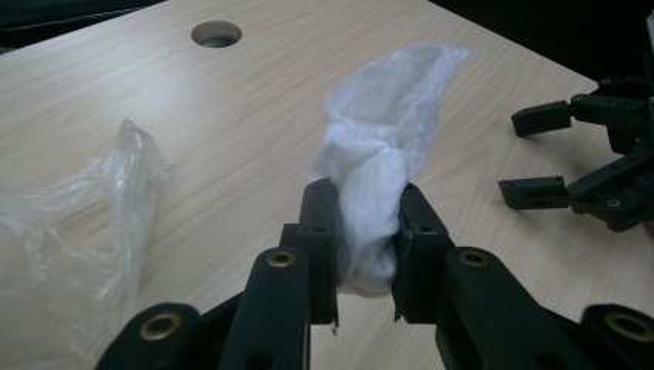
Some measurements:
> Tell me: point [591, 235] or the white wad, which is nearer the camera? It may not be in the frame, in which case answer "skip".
the white wad
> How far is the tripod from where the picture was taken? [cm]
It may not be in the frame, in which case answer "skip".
skip
